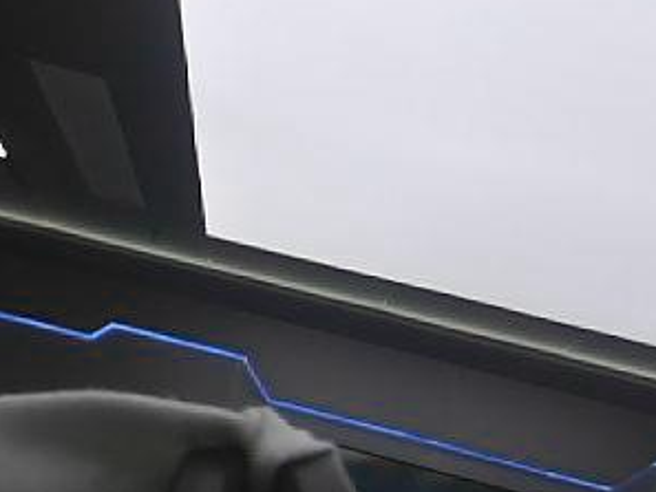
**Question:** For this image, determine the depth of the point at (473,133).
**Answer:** 2694mm, roughly.

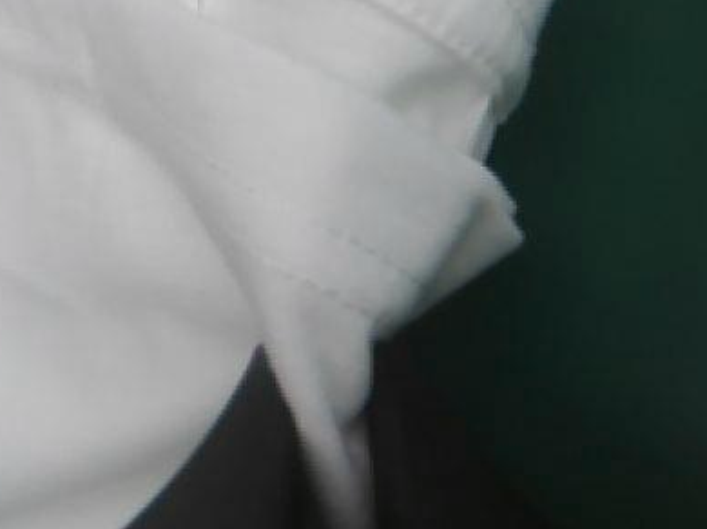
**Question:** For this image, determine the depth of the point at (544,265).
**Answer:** 141mm, roughly.

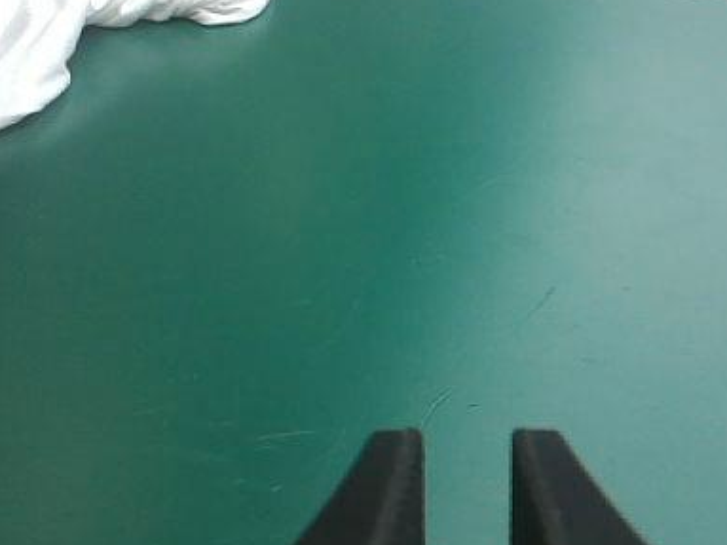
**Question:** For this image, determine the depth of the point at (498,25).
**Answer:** 680mm, roughly.

